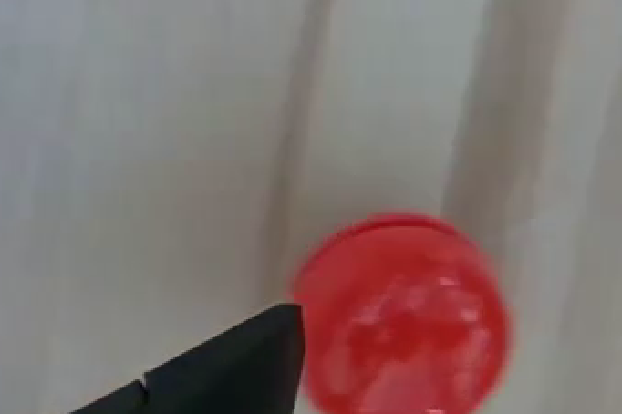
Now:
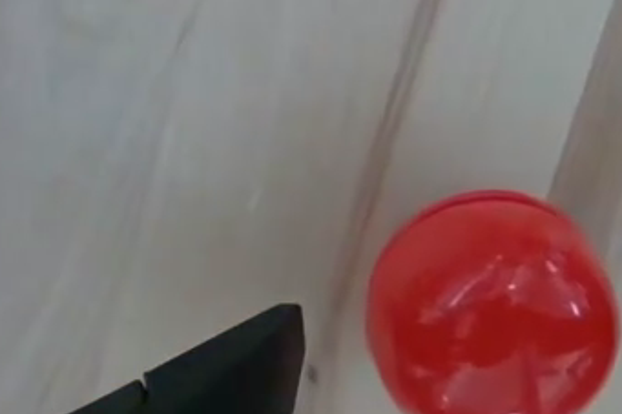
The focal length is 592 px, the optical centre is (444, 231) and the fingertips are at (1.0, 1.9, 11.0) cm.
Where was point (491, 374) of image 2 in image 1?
[404, 381]
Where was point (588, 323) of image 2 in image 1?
[481, 326]
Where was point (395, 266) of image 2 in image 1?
[316, 287]
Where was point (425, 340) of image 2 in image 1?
[345, 357]
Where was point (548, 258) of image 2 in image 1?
[441, 274]
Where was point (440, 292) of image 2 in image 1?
[356, 311]
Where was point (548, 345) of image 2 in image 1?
[448, 351]
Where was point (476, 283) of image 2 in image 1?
[385, 302]
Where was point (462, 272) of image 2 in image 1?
[372, 292]
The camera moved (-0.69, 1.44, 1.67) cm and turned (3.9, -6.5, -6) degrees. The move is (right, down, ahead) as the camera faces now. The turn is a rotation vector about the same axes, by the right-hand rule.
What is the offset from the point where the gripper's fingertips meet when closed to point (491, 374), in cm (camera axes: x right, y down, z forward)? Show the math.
In image 1: (404, 381)
Lens distortion: small
Corrected for the turn = (404, 381) rotated by (-3.9, 6.5, 6) degrees = (453, 423)
Parallax in y = 423 - 374 = 49 px
Pixels from centre = 423 - 231 = 192 px
Depth = (focal length * move down - pixels from centre * move ahead) / parallax = (592 * 1.44 - 192 * 1.67) / 49 = (852.48 - 320.64) / 49 = 531.84 / 49 = 10.9 cm
Right of the camera = (x - centre x) * depth / focal length = (491 - 444) * 10.9 / 592 = 0.9 cm
Down from the camera = (y - centre y) * depth / focal length = (374 - 231) * 10.9 / 592 = 2.6 cm
From the fingertips = (right, down, depth) - fingertips = (0.9, 2.6, 10.9) - (1.0, 1.9, 11.0) = (-0.1, 0.7, -0.1) cm
Between the fingers? yes
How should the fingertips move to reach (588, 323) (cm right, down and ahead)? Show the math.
In image 1: (481, 326)
Lens distortion: small
Corrected for the turn = (481, 326) rotated by (-3.9, 6.5, 6) degrees = (537, 376)
Parallax in y = 376 - 323 = 53 px
Pixels from centre = 376 - 231 = 145 px
Depth = (focal length * move down - pixels from centre * move ahead) / parallax = (592 * 1.44 - 145 * 1.67) / 53 = (852.48 - 242.15) / 53 = 610.33 / 53 = 11.5 cm
Right of the camera = (x - centre x) * depth / focal length = (588 - 444) * 11.5 / 592 = 2.8 cm
Down from the camera = (y - centre y) * depth / focal length = (323 - 231) * 11.5 / 592 = 1.8 cm
From the fingertips = (right, down, depth) - fingertips = (2.8, 1.8, 11.5) - (1.0, 1.9, 11.0) = (1.8, -0.1, 0.5) cm
Between the fingers? maybe
